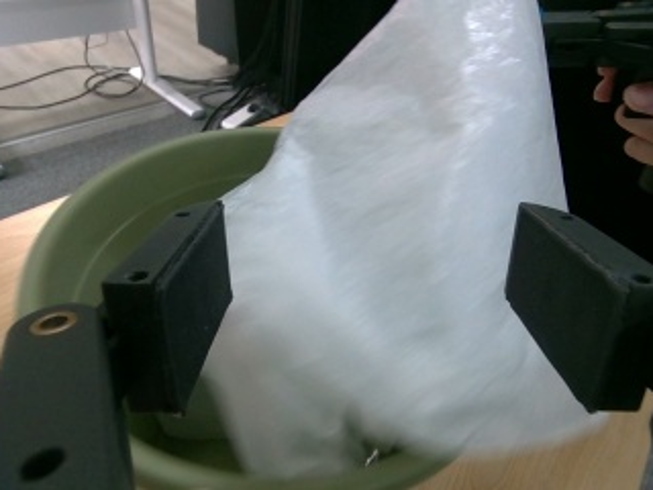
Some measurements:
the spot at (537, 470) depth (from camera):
1.1 ft.
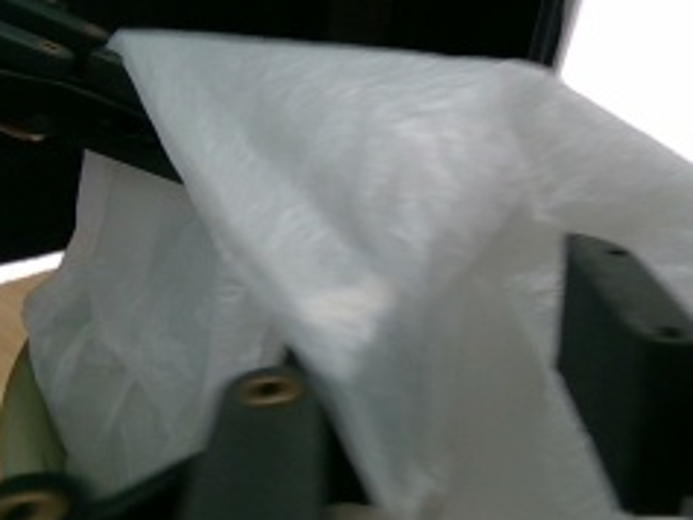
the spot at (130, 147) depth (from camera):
0.6 ft.
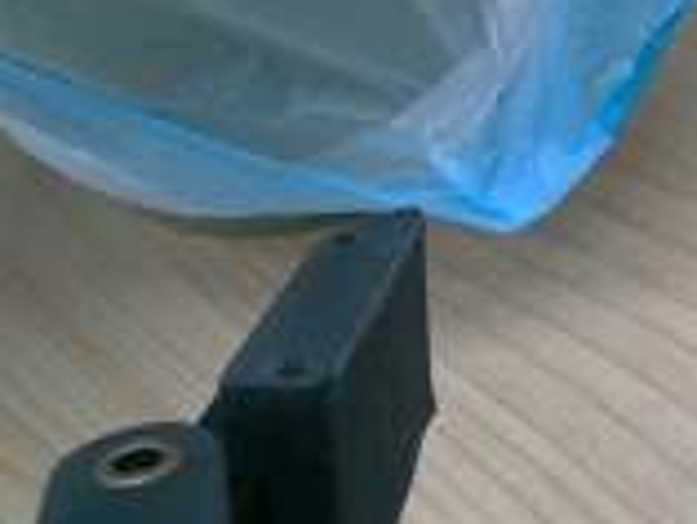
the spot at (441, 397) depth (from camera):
0.6 ft.
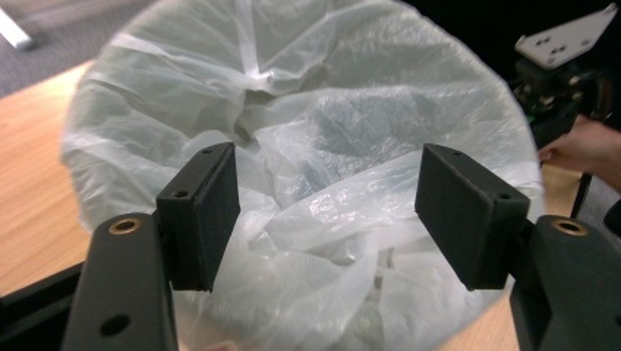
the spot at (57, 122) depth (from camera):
1.2 ft.
